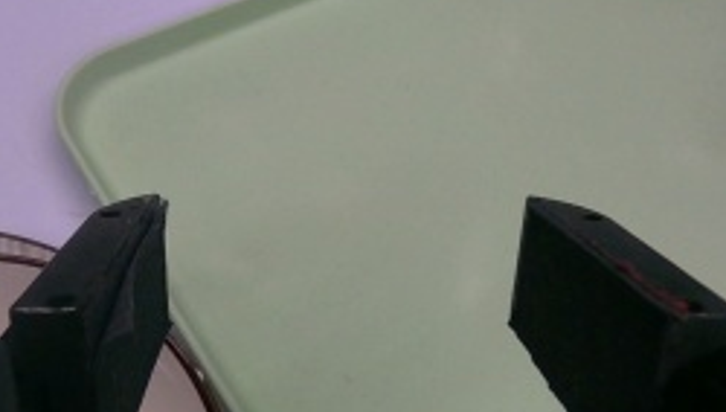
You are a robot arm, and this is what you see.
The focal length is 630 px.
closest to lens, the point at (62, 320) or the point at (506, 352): the point at (62, 320)
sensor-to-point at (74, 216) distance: 10.3 inches
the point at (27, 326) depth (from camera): 2.5 inches
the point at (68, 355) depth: 2.6 inches
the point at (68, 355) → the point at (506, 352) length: 10.0 inches
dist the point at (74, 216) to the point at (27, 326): 8.5 inches
